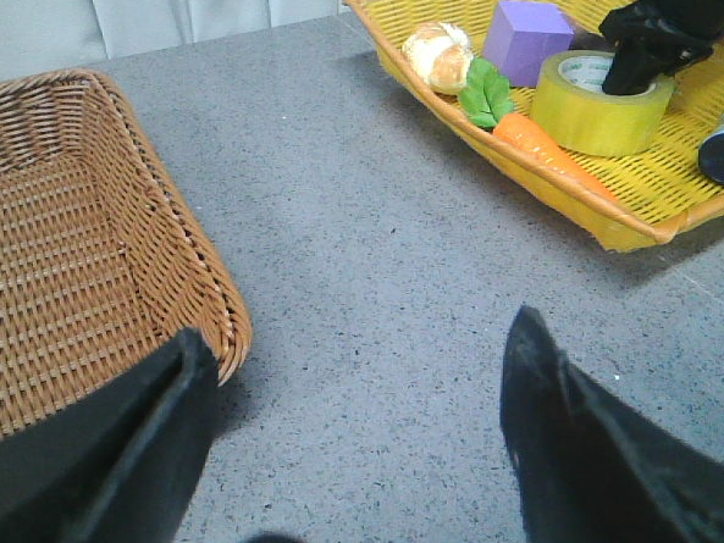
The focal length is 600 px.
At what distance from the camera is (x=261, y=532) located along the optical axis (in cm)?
29.6

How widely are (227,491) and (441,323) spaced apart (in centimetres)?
16.1

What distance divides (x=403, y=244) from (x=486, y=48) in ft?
0.903

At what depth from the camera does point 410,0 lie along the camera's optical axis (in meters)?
0.599

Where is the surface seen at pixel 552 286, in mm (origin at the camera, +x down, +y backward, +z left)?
(10, -410, -131)

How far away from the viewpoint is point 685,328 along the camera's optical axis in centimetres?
38.5

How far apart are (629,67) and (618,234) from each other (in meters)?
0.189

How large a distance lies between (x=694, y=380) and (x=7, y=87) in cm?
51.9

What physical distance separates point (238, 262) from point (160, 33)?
0.367 meters

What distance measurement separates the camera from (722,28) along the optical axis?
0.462m

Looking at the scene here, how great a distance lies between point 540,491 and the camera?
0.097m

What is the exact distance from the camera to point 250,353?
369 mm

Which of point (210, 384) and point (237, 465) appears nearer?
point (210, 384)

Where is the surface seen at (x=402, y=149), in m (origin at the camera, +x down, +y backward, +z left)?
(-0.109, -0.529, -0.036)

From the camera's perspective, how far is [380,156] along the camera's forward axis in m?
0.521

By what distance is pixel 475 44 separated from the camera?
63.6 cm

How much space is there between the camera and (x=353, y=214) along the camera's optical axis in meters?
0.465

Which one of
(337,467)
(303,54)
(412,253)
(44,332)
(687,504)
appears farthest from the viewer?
(303,54)

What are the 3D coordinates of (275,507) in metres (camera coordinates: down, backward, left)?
(0.116, -0.305, 0.043)

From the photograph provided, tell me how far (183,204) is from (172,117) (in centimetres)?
23.6

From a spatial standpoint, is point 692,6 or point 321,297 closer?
point 321,297

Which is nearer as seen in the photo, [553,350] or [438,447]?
[553,350]

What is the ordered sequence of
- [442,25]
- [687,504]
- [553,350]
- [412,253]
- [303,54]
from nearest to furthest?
1. [687,504]
2. [553,350]
3. [412,253]
4. [442,25]
5. [303,54]
